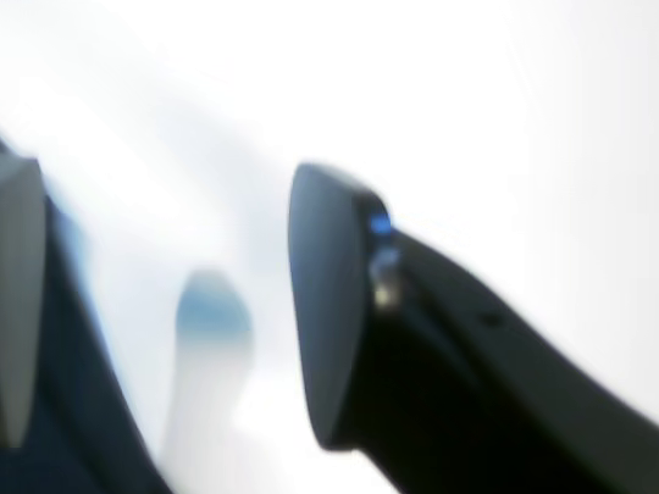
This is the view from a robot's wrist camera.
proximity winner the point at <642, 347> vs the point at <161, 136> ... the point at <161, 136>
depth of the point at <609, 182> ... 22.9 centimeters
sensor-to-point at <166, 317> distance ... 20.2 centimeters
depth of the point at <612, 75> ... 22.8 centimeters
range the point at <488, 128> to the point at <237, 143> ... 7.6 centimeters
